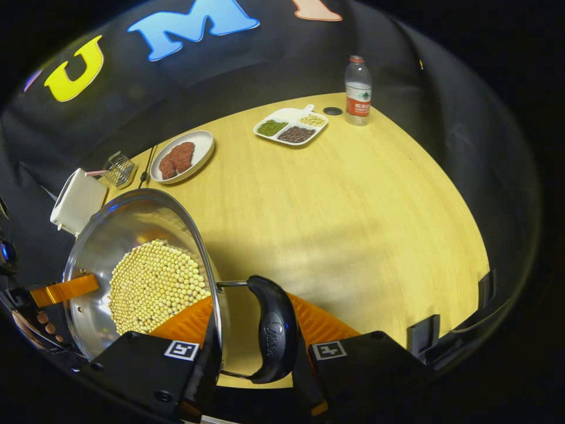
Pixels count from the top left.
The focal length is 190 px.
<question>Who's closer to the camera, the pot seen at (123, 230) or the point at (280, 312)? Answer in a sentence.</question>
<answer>From the camera's viewpoint, the closer of the pot seen at (123, 230) and the point at (280, 312) is the point at (280, 312).</answer>
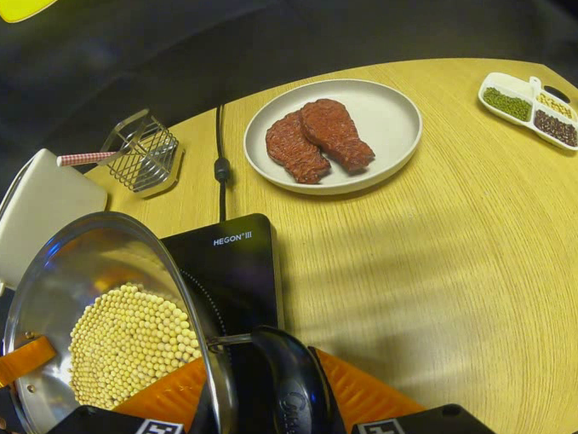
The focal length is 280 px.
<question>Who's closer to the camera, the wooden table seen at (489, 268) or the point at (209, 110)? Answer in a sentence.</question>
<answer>From the camera's viewpoint, the closer of the wooden table seen at (489, 268) and the point at (209, 110) is the wooden table seen at (489, 268).</answer>
